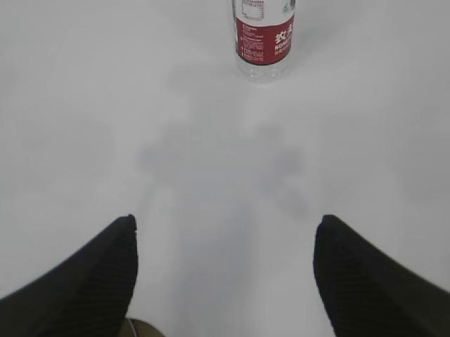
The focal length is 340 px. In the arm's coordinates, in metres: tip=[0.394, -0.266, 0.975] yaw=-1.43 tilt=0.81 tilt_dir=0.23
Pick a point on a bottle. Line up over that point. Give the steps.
Bottle: at (263, 24)
Going straight down, the gripper lands at: (241, 269)
Offset right in the image ~ 0.030 m
Offset up in the image ~ 0.217 m
Image right, in the arm's axes = (cos(yaw), sin(yaw)) = (cos(-1.43), sin(-1.43)) = (0.140, -0.990)
Image up, in the arm's axes = (-sin(yaw), cos(yaw)) = (0.990, 0.140)
Move = offset right * image right + offset up * image up = 0.030 * (0.140, -0.990) + 0.217 * (0.990, 0.140) = (0.219, 0.001) m
Goal = tip + move = (0.394, -0.266) + (0.219, 0.001) = (0.613, -0.265) m
Length of the move = sqrt(0.219**2 + 0.001**2) = 0.219 m
Lined up to begin with (within 0.02 m)? 0.219 >= 0.02, so no
